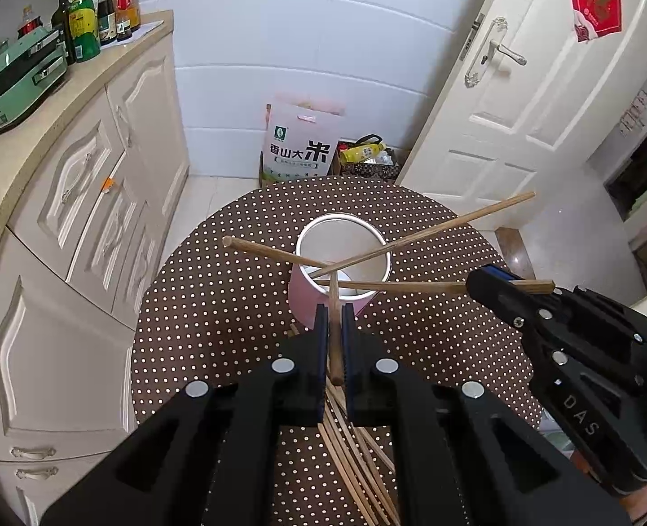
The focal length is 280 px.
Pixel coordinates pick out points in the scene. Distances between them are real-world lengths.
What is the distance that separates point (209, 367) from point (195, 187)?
3.729ft

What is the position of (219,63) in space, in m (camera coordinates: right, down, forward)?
(-0.366, -0.673, 0.718)

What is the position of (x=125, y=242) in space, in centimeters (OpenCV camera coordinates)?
(-58.1, -4.9, 66.2)

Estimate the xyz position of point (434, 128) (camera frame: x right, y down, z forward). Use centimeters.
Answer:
(34.8, -41.9, 74.9)

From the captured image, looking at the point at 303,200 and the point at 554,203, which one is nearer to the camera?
the point at 303,200

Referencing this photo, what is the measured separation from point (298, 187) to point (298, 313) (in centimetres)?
19.1

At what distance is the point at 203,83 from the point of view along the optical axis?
77.9 cm

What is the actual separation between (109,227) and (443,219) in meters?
0.765

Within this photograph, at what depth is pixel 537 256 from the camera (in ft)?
4.447

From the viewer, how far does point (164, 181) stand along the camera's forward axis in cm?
89.6

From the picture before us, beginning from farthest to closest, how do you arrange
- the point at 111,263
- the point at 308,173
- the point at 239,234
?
the point at 308,173 → the point at 111,263 → the point at 239,234

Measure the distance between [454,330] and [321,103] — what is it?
0.911 m

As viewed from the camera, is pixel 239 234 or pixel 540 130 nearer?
pixel 239 234

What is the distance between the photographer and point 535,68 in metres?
0.503

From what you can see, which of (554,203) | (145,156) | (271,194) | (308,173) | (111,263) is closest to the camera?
(271,194)

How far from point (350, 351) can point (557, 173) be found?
1.521 meters

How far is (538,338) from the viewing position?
0.266 ft

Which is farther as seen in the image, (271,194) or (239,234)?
(271,194)

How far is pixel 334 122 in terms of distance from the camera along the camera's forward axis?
32.39 inches

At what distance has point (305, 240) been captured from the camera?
23.2cm

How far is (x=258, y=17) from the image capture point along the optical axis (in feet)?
1.928

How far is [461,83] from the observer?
591 millimetres

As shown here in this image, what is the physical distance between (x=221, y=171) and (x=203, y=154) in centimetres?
12.9
